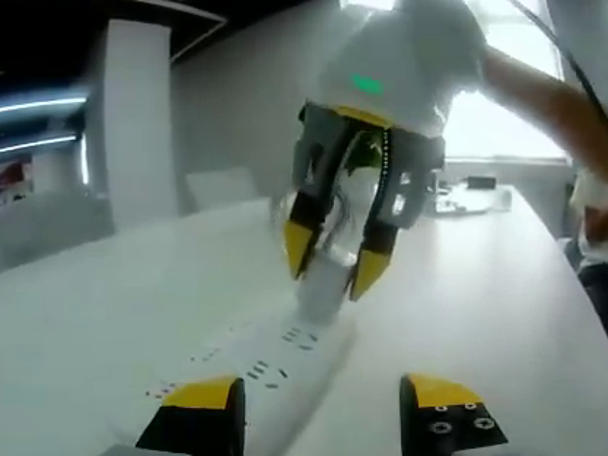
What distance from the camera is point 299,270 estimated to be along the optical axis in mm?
244

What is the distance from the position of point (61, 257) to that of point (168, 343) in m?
0.58

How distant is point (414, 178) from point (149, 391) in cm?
24.3

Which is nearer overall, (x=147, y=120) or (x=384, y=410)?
(x=384, y=410)

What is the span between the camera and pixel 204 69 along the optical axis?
2817mm

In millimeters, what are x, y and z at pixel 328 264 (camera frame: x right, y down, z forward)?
(20, 29, 242)

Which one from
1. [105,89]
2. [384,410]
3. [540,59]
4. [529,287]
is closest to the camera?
[384,410]

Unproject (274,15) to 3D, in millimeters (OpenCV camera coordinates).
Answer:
(-281, -1943, 2321)

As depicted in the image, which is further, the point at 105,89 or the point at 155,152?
the point at 155,152

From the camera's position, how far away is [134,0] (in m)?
1.85

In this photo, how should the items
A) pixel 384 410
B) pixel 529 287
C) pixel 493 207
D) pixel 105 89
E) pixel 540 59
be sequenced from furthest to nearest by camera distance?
pixel 105 89 > pixel 540 59 > pixel 493 207 > pixel 529 287 > pixel 384 410

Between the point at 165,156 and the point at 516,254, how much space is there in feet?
9.74

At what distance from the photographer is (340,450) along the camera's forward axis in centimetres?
13.4

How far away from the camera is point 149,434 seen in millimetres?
67

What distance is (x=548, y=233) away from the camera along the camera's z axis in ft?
1.53

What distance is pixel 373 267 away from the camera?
222mm

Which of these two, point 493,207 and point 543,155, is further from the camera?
point 543,155

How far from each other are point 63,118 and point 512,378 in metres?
4.51

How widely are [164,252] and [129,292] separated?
0.617 ft

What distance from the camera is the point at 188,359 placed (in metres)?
0.22

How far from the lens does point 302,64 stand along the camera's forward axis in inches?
92.73

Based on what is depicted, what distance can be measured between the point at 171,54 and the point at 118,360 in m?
3.52

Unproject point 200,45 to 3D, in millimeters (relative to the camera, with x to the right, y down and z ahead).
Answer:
(-1121, -1954, 2759)
